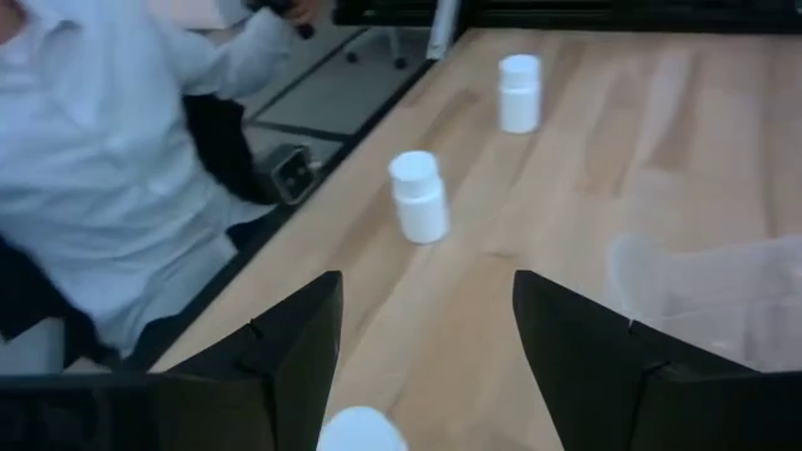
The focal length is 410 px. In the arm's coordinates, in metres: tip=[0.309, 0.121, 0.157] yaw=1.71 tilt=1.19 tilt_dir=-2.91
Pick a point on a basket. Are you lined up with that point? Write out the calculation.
Basket: pixel (721, 298)
Spot straight below the gripper: below the image
Gap right in the image ≈ 0.167 m
Gap up in the image ≈ 0.097 m
Image right, in the arm's axes = (cos(yaw), sin(yaw)) = (cos(1.71), sin(1.71)) = (-0.139, 0.990)
Image up, in the arm's axes = (-sin(yaw), cos(yaw)) = (-0.990, -0.139)
Move = gap right * image right + gap up * image up = 0.167 * (-0.139, 0.990) + 0.097 * (-0.990, -0.139) = (-0.119, 0.152) m
Goal = tip + move = (0.309, 0.121) + (-0.119, 0.152) = (0.190, 0.273) m
Distance to move = sqrt((-0.119)^2 + 0.152^2) = 0.193 m
Lined up (within 0.02 m)? 0.193 >= 0.02, so no
